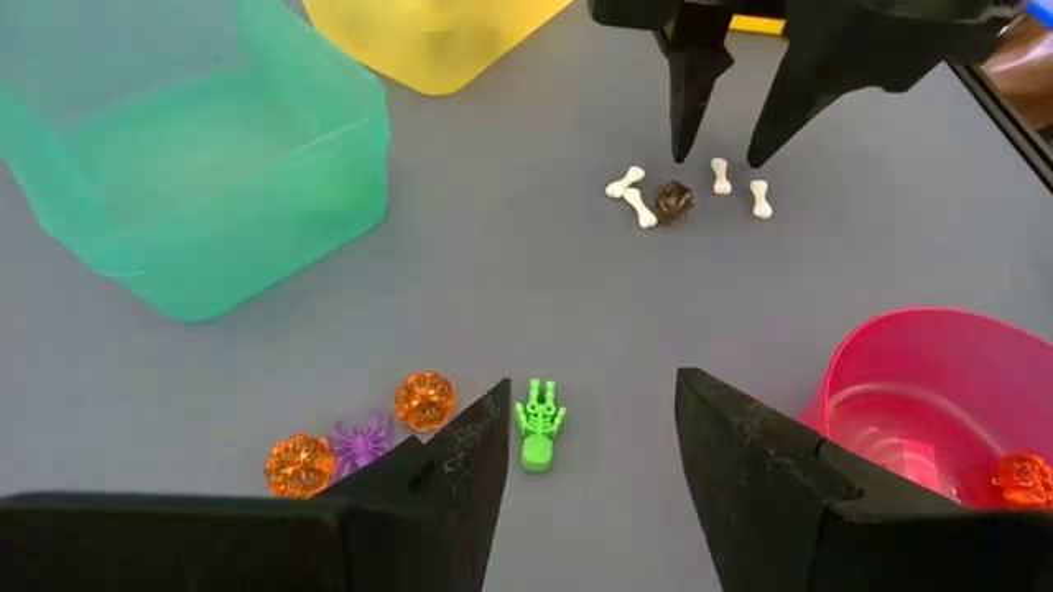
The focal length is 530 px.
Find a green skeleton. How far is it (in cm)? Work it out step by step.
Position in the image: (538, 420)
Edges: (519, 425), (561, 425)
Apparent size = 561 - 519 = 42 px
Actual size ≈ 1.6 cm
Distance = focal length · actual size / apparent size = 530 · 1.6 / 42 = 20.2 cm
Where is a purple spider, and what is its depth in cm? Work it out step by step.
Position in the image: (359, 444)
Edges: (334, 451), (389, 439)
Apparent size = √((389 - 334)² + (451 - 439)²) = 56 px
Actual size ≈ 2.0 cm
Distance = focal length · actual size / apparent size = 530 · 2.0 / 56 = 18.9 cm
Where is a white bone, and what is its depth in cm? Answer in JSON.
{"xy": [634, 175], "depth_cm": 28.7}
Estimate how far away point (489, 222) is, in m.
0.27
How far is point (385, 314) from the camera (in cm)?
23.5
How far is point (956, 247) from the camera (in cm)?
28.2
